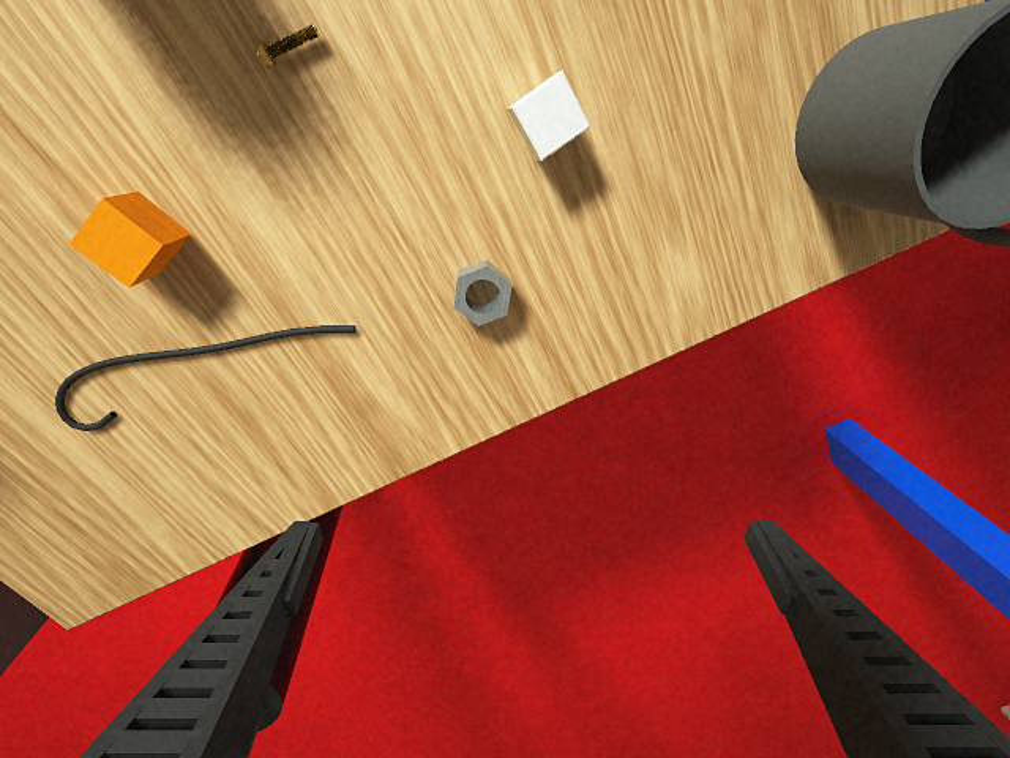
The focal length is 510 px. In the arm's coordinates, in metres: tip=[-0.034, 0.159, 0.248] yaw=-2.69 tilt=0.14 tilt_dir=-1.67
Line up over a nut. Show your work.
Nut: pixel (482, 310)
Going straight down, the gripper lands at: (488, 294)
Offset right in the image ≈ -0.004 m
Offset up in the image ≈ -0.007 m
Image right, in the arm's axes = (cos(yaw), sin(yaw)) = (cos(-2.69), sin(-2.69)) = (-0.900, -0.436)
Image up, in the arm's axes = (-sin(yaw), cos(yaw)) = (0.436, -0.900)
Move = offset right · image right + offset up · image up = -0.004 · (-0.900, -0.436) + (-0.007) · (0.436, -0.900) = (0.001, 0.008) m
Goal = tip + move = (-0.034, 0.159) + (0.001, 0.008) = (-0.033, 0.167) m
Length of the move = √(0.001² + 0.008²) = 0.008 m
Lined up before moving (within 0.02 m)? 0.008 < 0.02, so yes
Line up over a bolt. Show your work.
Bolt: pixel (284, 45)
Going straight down, the gripper lands at: (488, 294)
Offset right in the image ≈ -0.099 m
Offset up in the image ≈ 0.128 m
Image right, in the arm's axes = (cos(yaw), sin(yaw)) = (cos(-2.69), sin(-2.69)) = (-0.900, -0.436)
Image up, in the arm's axes = (-sin(yaw), cos(yaw)) = (0.436, -0.900)
Move = offset right · image right + offset up · image up = -0.099 · (-0.900, -0.436) + 0.128 · (0.436, -0.900) = (0.145, -0.072) m
Goal = tip + move = (-0.034, 0.159) + (0.145, -0.072) = (0.111, 0.087) m
Length of the move = √(0.145² + (-0.072)²) = 0.162 m
Lined up before moving (within 0.02 m)? 0.162 ≥ 0.02, so no
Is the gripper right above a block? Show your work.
Block: pixel (549, 117)
Going straight down, the gripper lands at: (488, 294)
Offset right in the image ≈ 0.029 m
Offset up in the image ≈ 0.098 m
Image right, in the arm's axes = (cos(yaw), sin(yaw)) = (cos(-2.69), sin(-2.69)) = (-0.900, -0.436)
Image up, in the arm's axes = (-sin(yaw), cos(yaw)) = (0.436, -0.900)
Move = offset right · image right + offset up · image up = 0.029 · (-0.900, -0.436) + 0.098 · (0.436, -0.900) = (0.017, -0.101) m
Goal = tip + move = (-0.034, 0.159) + (0.017, -0.101) = (-0.017, 0.058) m
Length of the move = √(0.017² + (-0.101)²) = 0.102 m
Lined up (within 0.02 m)? 0.102 ≥ 0.02, so no
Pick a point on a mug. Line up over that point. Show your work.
Mug: pixel (889, 111)
Going straight down, the gripper lands at: (488, 294)
Offset right in the image ≈ 0.176 m
Offset up in the image ≈ 0.101 m
Image right, in the arm's axes = (cos(yaw), sin(yaw)) = (cos(-2.69), sin(-2.69)) = (-0.900, -0.436)
Image up, in the arm's axes = (-sin(yaw), cos(yaw)) = (0.436, -0.900)
Move = offset right · image right + offset up · image up = 0.176 · (-0.900, -0.436) + 0.101 · (0.436, -0.900) = (-0.114, -0.168) m
Goal = tip + move = (-0.034, 0.159) + (-0.114, -0.168) = (-0.148, -0.009) m
Length of the move = √((-0.114)² + (-0.168)²) = 0.203 m
Lined up before moving (within 0.02 m)? 0.203 ≥ 0.02, so no
